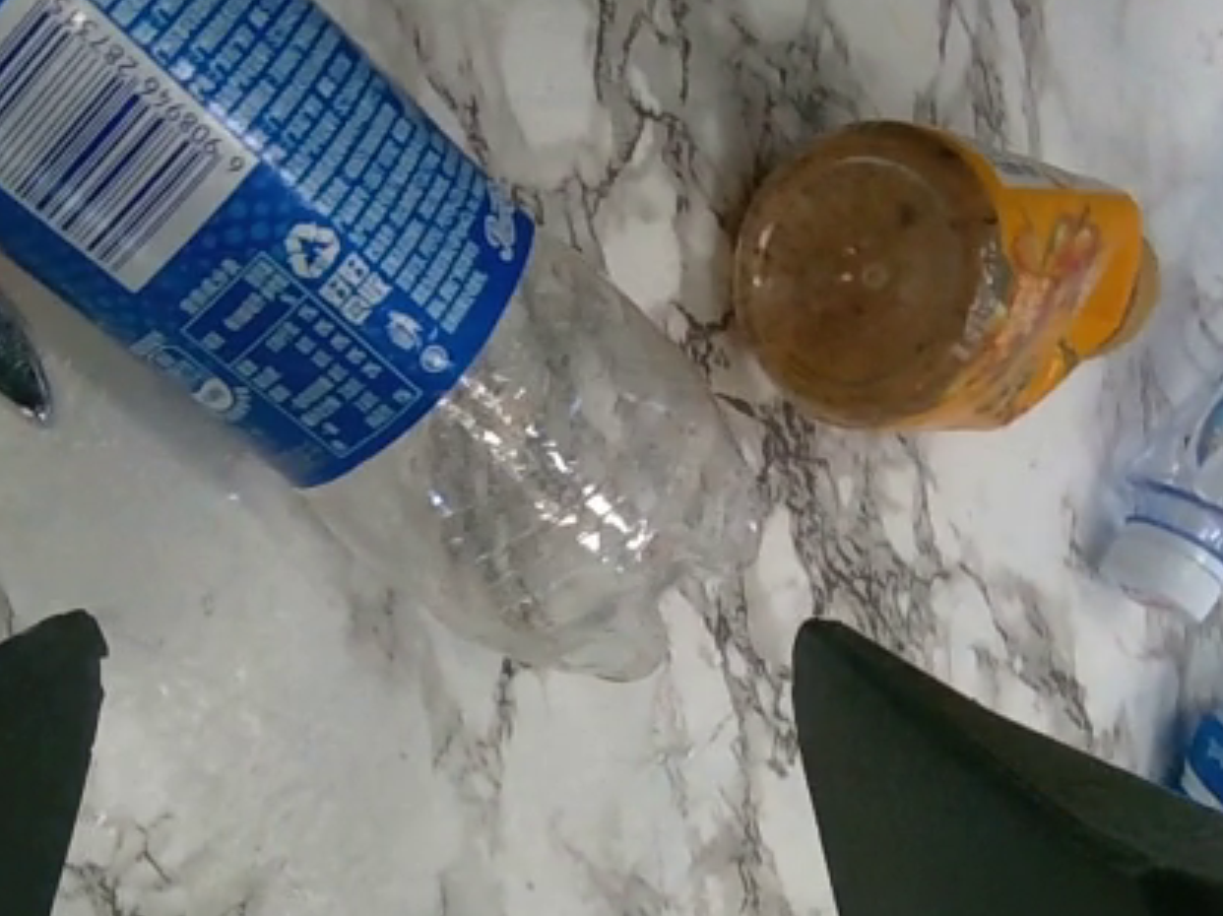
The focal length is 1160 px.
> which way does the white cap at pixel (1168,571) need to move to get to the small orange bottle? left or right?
Left
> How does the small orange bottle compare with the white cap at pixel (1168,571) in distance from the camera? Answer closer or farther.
Closer
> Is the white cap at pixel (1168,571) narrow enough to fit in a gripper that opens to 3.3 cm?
Yes
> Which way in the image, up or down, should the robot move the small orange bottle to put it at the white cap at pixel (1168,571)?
Down
